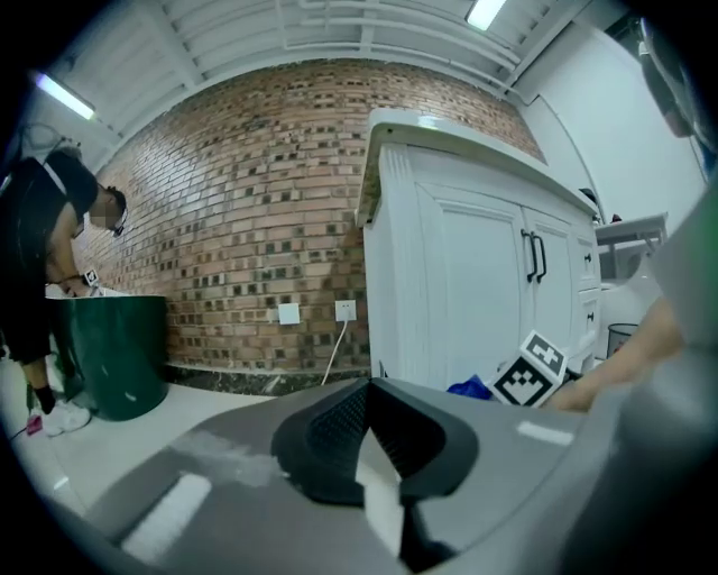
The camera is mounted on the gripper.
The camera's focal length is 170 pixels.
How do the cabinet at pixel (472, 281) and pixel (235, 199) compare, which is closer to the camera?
the cabinet at pixel (472, 281)
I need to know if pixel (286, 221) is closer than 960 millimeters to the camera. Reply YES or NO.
YES
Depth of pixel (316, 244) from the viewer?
700 millimeters
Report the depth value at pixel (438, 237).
267 millimeters
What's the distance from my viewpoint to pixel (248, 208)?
662 millimeters
